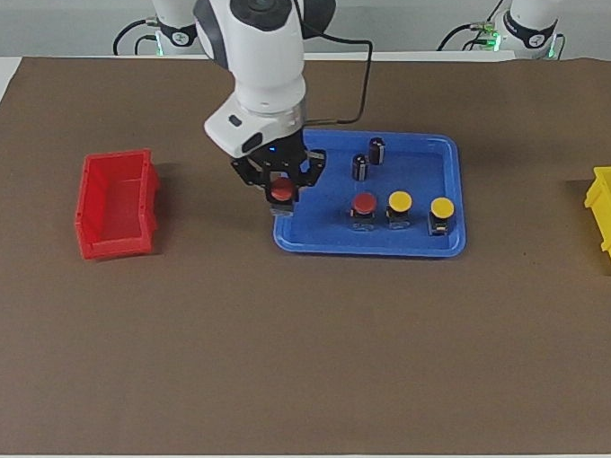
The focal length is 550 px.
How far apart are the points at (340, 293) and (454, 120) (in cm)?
44.2
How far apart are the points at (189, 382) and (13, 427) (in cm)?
24.8
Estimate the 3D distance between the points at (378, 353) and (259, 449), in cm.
22.0
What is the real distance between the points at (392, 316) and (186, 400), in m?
0.338
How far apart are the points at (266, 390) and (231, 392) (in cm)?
5.2
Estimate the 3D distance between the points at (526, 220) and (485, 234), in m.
0.087
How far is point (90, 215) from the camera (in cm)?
93.7
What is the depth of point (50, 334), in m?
0.872
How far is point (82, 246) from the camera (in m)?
0.929
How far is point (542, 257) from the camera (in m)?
0.967
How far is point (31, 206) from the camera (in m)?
1.003
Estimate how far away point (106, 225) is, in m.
0.979
